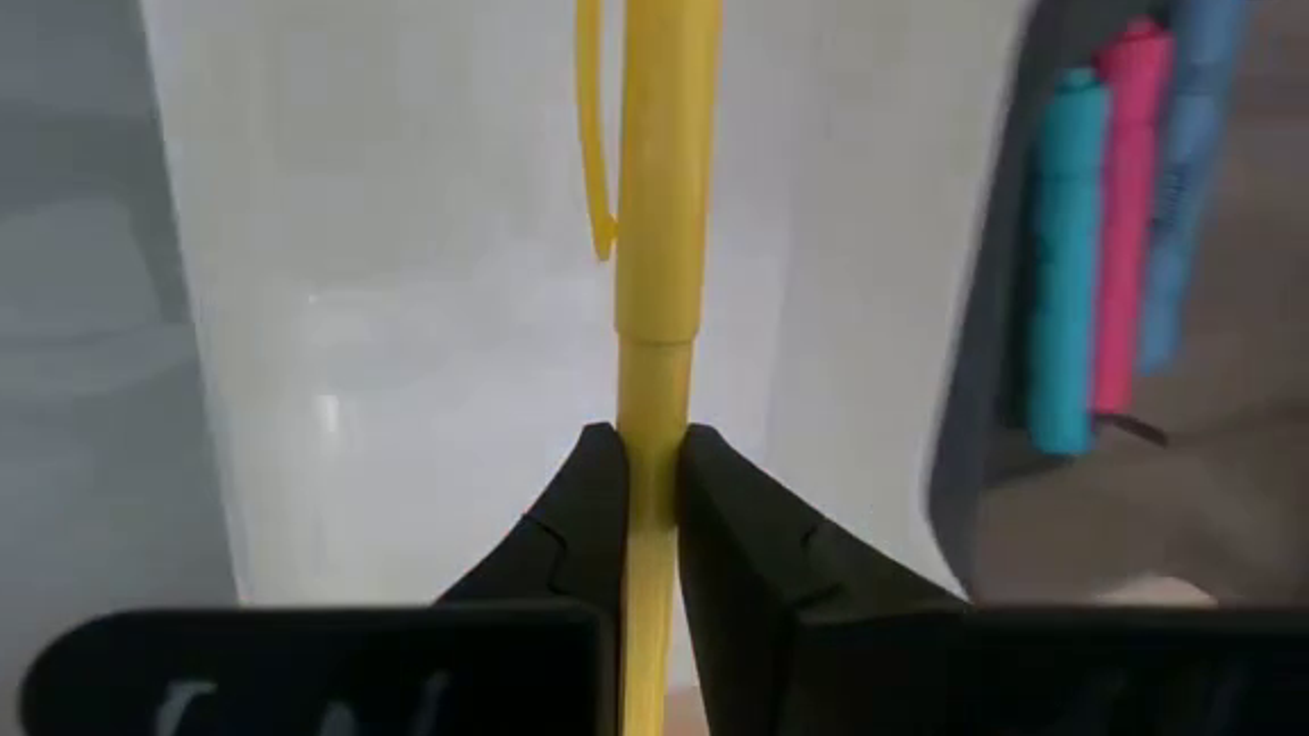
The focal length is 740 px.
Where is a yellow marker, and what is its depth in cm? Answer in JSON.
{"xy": [655, 116], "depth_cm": 8.3}
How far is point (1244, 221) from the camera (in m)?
0.263
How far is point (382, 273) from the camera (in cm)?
16.1
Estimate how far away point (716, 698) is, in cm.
7.9
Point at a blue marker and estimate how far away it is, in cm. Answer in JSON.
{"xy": [1073, 128], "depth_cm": 19.5}
